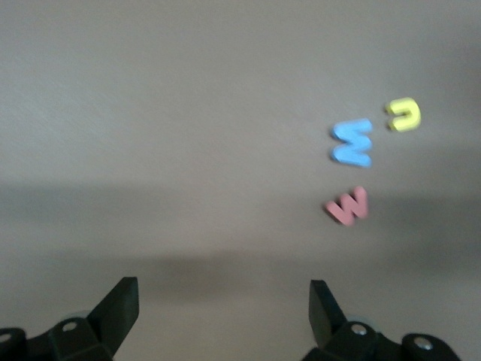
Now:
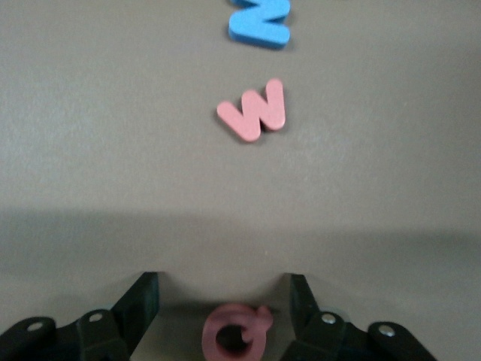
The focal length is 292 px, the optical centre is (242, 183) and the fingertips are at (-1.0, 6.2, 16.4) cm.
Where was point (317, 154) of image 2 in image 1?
[388, 234]
